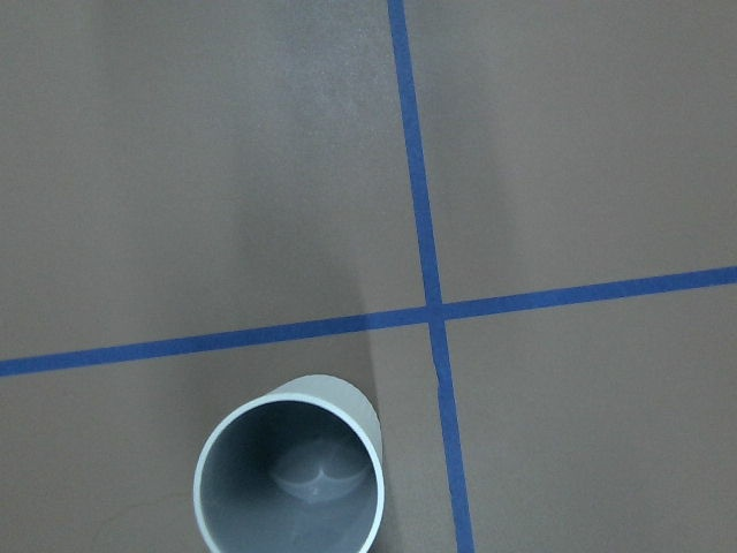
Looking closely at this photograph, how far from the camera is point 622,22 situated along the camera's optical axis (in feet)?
1.098

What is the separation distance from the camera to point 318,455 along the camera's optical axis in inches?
12.96

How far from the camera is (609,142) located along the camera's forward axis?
0.332 m

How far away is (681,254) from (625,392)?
9.2 centimetres

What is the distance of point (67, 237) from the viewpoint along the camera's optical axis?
1.129ft

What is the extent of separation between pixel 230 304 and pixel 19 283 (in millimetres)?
140

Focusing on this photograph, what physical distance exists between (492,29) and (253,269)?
0.706ft

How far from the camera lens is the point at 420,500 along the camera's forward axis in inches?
12.90

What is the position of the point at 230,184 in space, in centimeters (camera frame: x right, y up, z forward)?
(-8.8, 5.8, 34.1)

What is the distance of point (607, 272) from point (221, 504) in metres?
0.257

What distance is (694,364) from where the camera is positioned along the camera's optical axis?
324 mm

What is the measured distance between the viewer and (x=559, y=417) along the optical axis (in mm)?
326

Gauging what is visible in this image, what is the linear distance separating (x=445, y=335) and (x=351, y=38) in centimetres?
19.9

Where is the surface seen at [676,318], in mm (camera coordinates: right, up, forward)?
(189, -27, 325)

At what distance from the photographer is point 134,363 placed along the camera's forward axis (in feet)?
1.111

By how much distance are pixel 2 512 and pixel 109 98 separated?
275mm

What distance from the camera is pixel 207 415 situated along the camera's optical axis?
33.5cm

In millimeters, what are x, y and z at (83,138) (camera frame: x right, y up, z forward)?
(-186, 89, 347)
